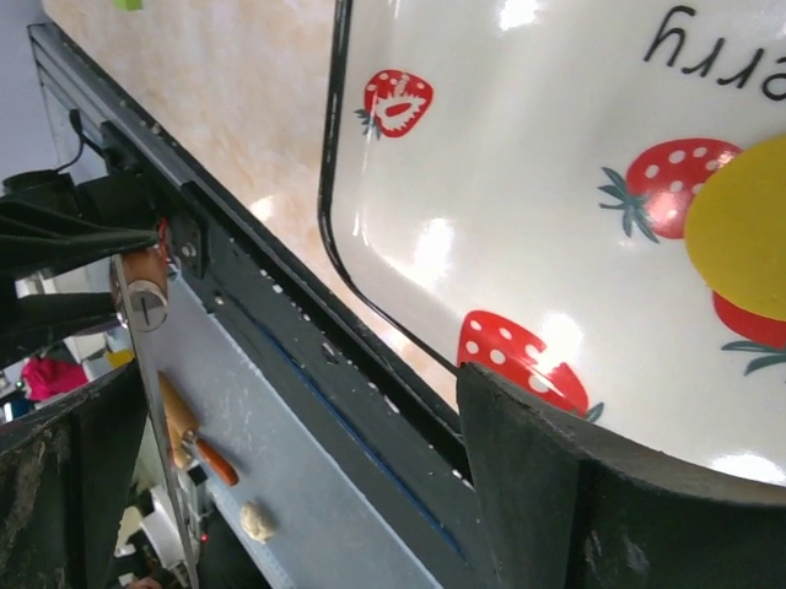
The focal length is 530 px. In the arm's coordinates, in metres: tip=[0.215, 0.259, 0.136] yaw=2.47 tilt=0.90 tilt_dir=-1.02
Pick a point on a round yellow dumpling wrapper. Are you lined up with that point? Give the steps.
Round yellow dumpling wrapper: at (763, 211)
Where the gripper would land if lowered straight down: (537, 240)
Error right in the picture ~ 0.064 m
Error up in the picture ~ 0.038 m
Picture right, in the arm's axes = (cos(yaw), sin(yaw)) = (cos(2.47), sin(2.47)) = (-0.783, 0.622)
Picture up, in the arm's axes = (-sin(yaw), cos(yaw)) = (-0.622, -0.783)
Move = error right * picture right + error up * picture up = 0.064 * (-0.783, 0.622) + 0.038 * (-0.622, -0.783) = (-0.074, 0.010) m
New position = tip + move = (0.215, 0.259) + (-0.074, 0.010) = (0.141, 0.269) m
Length of the move = sqrt((-0.074)**2 + 0.010**2) = 0.075 m
Lined up (within 0.02 m)? 0.075 >= 0.02, so no
